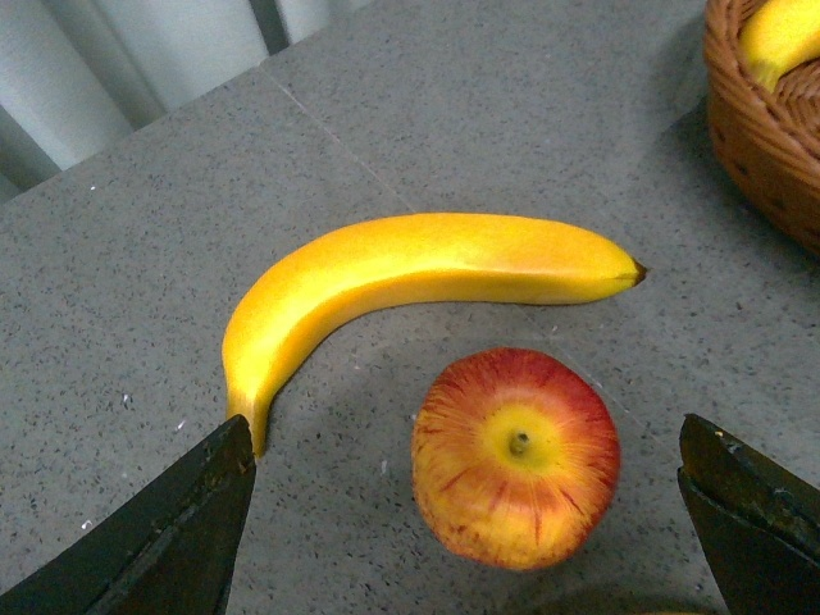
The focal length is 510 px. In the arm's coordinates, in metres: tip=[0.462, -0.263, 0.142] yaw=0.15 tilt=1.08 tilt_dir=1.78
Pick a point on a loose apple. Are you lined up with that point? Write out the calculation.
Loose apple: pixel (516, 458)
Spot straight below the gripper: (457, 484)
Offset right in the picture ≈ 0.018 m
Offset up in the picture ≈ 0.007 m
Picture right, in the arm's axes = (cos(yaw), sin(yaw)) = (cos(0.15), sin(0.15)) = (0.989, 0.149)
Picture up, in the arm's axes = (-sin(yaw), cos(yaw)) = (-0.149, 0.989)
Move = offset right · picture right + offset up · picture up = 0.018 · (0.989, 0.149) + 0.007 · (-0.149, 0.989) = (0.017, 0.010) m
Goal = tip + move = (0.462, -0.263) + (0.017, 0.010) = (0.479, -0.253) m
Length of the move = √(0.017² + 0.010²) = 0.01972 m
Lined up (within 0.02 m)? 0.01972 < 0.02, so yes
